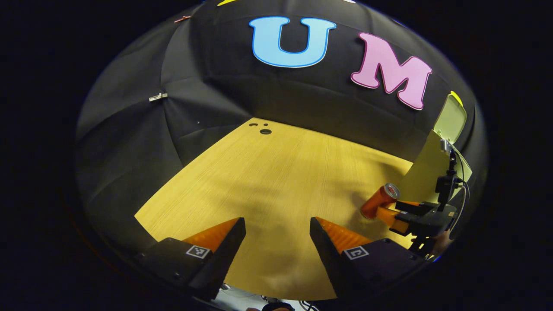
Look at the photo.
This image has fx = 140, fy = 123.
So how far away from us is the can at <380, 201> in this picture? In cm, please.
24.9 centimeters
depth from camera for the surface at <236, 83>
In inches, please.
20.7 inches
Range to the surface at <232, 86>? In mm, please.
542 millimeters
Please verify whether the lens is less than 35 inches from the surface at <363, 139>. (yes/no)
yes
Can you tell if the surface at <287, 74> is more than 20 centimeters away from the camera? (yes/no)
yes
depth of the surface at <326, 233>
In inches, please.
4.1 inches
